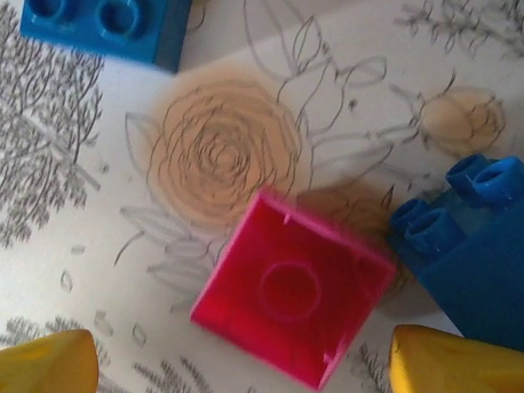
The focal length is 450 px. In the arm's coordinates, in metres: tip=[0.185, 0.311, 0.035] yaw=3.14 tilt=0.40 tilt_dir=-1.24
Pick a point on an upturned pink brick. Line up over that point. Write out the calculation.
Upturned pink brick: pixel (293, 301)
Where the gripper would land: (246, 346)
Error right in the image ~ 0.010 m
Error up in the image ~ 0.010 m
Image right, in the arm's axes = (cos(yaw), sin(yaw)) = (cos(3.14), sin(3.14)) = (-1.000, 0.002)
Image up, in the arm's axes = (-sin(yaw), cos(yaw)) = (-0.002, -1.000)
Move = error right * image right + error up * image up = 0.010 * (-1.000, 0.002) + 0.010 * (-0.002, -1.000) = (-0.010, -0.010) m
Goal = tip + move = (0.185, 0.311) + (-0.010, -0.010) = (0.175, 0.301) m
Length of the move = sqrt((-0.010)**2 + (-0.010)**2) = 0.014 m
Lined up before the move (within 0.02 m)? 0.014 < 0.02, so yes
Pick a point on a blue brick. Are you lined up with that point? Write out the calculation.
Blue brick: pixel (516, 250)
Where the gripper would land: (246, 346)
Error right in the image ~ 0.050 m
Error up in the image ~ 0.024 m
Image right, in the arm's axes = (cos(yaw), sin(yaw)) = (cos(3.14), sin(3.14)) = (-1.000, 0.002)
Image up, in the arm's axes = (-sin(yaw), cos(yaw)) = (-0.002, -1.000)
Move = error right * image right + error up * image up = 0.050 * (-1.000, 0.002) + 0.024 * (-0.002, -1.000) = (-0.050, -0.024) m
Goal = tip + move = (0.185, 0.311) + (-0.050, -0.024) = (0.135, 0.287) m
Length of the move = sqrt((-0.050)**2 + (-0.024)**2) = 0.055 m
Lined up (within 0.02 m)? 0.055 >= 0.02, so no
